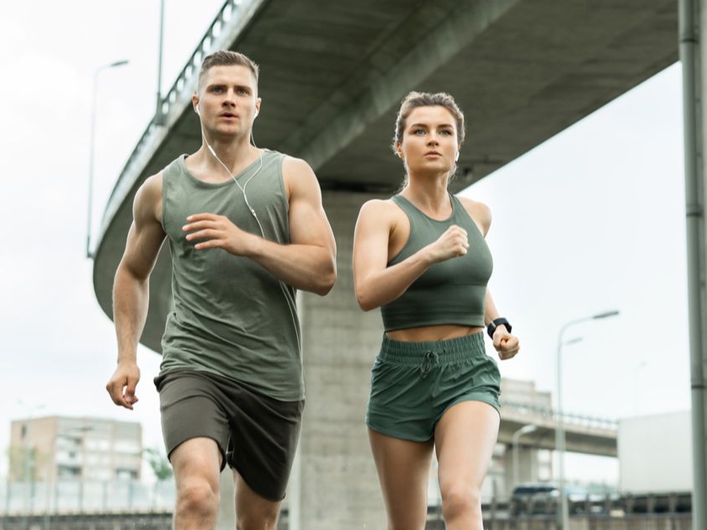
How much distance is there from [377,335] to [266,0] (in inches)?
506

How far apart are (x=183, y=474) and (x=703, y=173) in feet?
31.1

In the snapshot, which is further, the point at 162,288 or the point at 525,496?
the point at 525,496

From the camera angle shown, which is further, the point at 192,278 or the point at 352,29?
the point at 352,29

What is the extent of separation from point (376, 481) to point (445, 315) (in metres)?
25.9

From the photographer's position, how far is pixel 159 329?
5341 cm

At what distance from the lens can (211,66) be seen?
5431 mm

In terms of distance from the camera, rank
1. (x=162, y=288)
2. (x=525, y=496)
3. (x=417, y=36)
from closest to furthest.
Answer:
(x=417, y=36) < (x=162, y=288) < (x=525, y=496)

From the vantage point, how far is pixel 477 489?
508 cm

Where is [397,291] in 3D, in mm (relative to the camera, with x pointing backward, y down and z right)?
(-5125, 99, 164)

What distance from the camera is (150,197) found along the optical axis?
550cm

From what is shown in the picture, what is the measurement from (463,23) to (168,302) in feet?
87.3

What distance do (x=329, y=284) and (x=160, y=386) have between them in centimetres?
76

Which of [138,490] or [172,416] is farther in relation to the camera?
[138,490]

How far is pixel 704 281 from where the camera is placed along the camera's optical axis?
43.6ft

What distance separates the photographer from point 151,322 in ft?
169

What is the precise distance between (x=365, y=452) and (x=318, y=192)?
26.4 meters

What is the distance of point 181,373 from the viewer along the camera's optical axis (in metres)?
5.20

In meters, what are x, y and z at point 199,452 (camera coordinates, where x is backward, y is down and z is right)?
(-4.94, 0.67, -0.55)

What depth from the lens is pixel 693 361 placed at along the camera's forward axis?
1328 cm

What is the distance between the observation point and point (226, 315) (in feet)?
17.1

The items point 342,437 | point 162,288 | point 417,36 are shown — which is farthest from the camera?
point 162,288

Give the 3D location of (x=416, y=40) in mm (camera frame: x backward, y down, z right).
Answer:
(-21907, -3567, 997)
